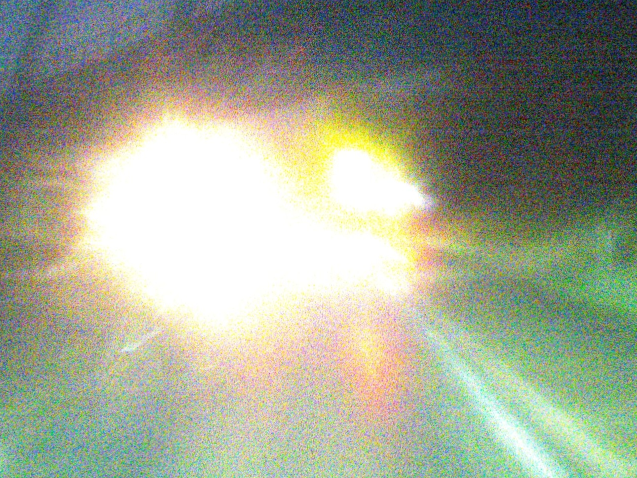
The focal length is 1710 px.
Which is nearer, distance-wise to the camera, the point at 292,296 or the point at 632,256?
the point at 292,296

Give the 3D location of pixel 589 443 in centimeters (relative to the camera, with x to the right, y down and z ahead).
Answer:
(178, 133, 1122)

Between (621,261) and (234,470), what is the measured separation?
22.9m

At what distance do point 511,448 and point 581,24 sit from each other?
33.7 metres

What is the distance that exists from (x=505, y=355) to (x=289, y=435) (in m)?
5.97

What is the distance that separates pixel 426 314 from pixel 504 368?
29.5ft

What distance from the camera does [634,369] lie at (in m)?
14.8

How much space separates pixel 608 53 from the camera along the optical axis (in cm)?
5066

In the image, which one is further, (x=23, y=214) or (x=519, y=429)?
(x=23, y=214)

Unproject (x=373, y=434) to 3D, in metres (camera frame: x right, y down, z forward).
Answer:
(0.40, 1.39, 12.28)

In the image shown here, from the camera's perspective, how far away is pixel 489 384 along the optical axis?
1505 centimetres

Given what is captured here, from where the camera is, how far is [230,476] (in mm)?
10098

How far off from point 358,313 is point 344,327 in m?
0.31

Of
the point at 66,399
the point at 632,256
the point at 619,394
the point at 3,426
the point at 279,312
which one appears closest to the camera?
the point at 3,426

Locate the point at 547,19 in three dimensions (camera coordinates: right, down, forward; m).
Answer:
(5.87, -5.59, 43.77)

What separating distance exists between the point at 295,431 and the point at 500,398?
8.95 ft

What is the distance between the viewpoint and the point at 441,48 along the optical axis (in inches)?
1972

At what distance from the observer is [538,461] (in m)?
10.9

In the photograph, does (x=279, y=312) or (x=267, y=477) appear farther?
(x=279, y=312)

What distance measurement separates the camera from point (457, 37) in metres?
46.2

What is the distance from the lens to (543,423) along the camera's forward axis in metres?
12.2

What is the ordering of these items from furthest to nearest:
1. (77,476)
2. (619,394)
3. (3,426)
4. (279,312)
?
1. (279,312)
2. (619,394)
3. (3,426)
4. (77,476)

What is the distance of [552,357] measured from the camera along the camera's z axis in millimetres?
16747
